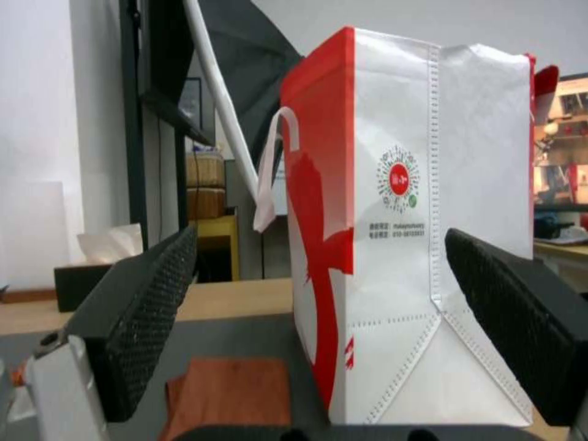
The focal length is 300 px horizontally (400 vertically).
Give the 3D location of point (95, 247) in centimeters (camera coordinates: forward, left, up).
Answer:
(69.6, 46.6, -4.8)

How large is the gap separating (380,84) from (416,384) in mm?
202

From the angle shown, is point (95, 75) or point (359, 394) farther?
point (95, 75)

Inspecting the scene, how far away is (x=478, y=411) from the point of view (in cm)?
27.9

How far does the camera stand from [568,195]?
1034 mm

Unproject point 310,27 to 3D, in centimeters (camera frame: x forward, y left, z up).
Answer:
(261.4, -14.8, 127.1)

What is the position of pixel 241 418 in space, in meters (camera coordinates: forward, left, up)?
(0.288, 0.051, -0.144)

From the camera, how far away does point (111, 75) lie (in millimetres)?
991

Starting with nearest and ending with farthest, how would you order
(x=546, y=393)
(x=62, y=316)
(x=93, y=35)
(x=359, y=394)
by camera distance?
(x=546, y=393)
(x=359, y=394)
(x=62, y=316)
(x=93, y=35)

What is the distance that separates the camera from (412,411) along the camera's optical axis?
0.266 metres

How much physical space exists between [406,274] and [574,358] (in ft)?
0.645

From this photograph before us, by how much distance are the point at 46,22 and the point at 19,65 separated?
11.2cm

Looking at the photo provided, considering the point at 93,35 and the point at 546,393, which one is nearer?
the point at 546,393

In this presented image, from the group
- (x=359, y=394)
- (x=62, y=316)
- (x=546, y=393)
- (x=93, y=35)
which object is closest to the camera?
(x=546, y=393)

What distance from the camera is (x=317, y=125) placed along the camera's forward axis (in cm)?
29.1

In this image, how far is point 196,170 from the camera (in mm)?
2275

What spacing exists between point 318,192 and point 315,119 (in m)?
0.054

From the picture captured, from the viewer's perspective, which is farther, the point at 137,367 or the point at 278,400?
the point at 278,400

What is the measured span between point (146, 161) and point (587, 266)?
1519 mm

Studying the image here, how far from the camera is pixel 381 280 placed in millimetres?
258

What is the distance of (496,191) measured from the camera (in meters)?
0.279

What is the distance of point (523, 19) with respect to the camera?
260.8 centimetres

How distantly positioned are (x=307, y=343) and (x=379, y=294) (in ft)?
0.409
